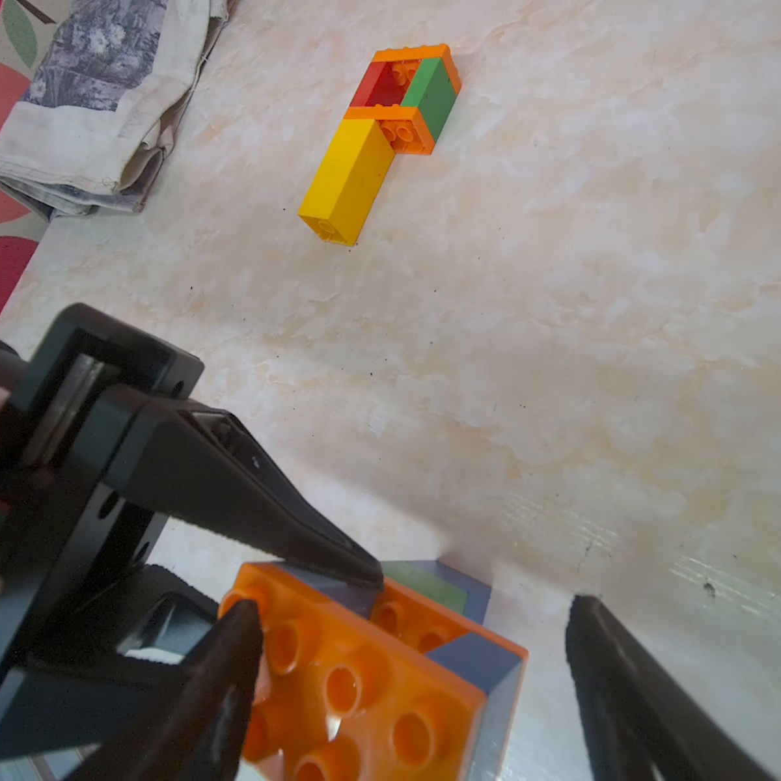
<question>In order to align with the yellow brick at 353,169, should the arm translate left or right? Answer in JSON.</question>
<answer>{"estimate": "left"}</answer>
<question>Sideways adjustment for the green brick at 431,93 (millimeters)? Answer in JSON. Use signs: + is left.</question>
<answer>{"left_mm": -11}</answer>
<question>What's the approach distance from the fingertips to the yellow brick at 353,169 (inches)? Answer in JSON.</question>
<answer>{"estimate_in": 10.6}</answer>
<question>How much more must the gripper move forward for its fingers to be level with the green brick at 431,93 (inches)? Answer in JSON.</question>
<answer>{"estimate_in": 11.4}</answer>
